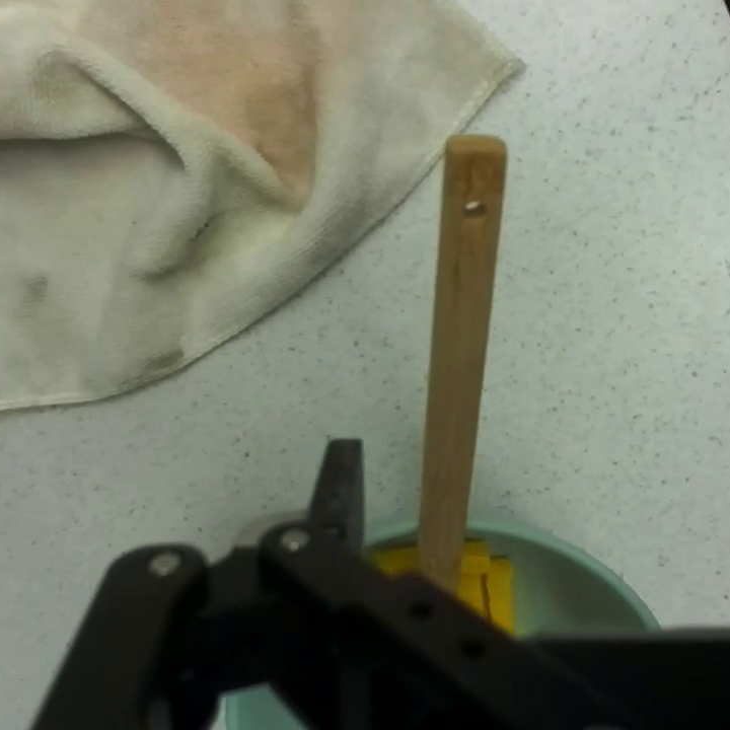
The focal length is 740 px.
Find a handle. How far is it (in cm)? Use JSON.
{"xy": [473, 153], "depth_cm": 14.8}
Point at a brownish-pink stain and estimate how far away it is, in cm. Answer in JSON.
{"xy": [230, 54], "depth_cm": 29.7}
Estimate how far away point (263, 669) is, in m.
0.12
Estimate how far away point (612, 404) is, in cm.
33.1
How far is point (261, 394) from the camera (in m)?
0.33
